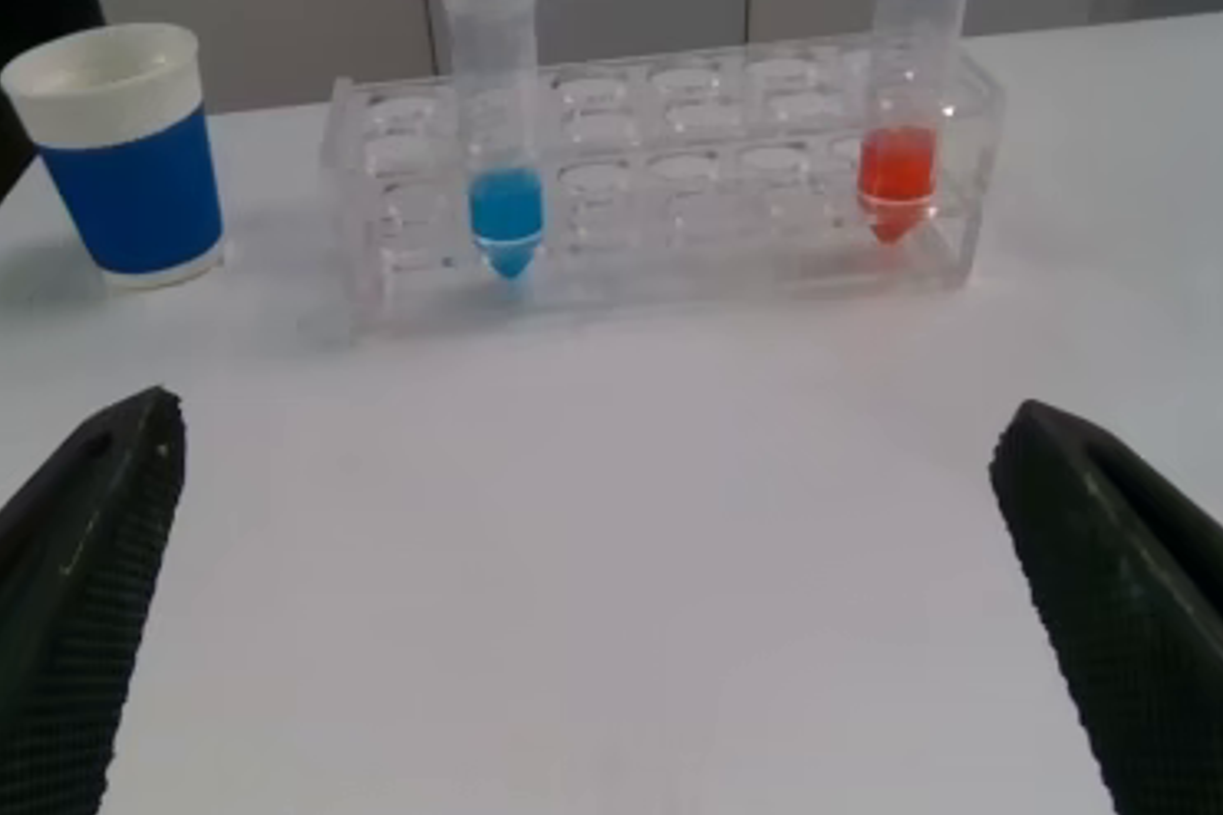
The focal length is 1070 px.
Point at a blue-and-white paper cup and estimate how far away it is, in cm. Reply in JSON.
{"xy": [153, 193], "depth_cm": 43.3}
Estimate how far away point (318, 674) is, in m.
0.292
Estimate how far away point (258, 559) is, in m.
0.329
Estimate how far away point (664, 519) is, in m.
0.324
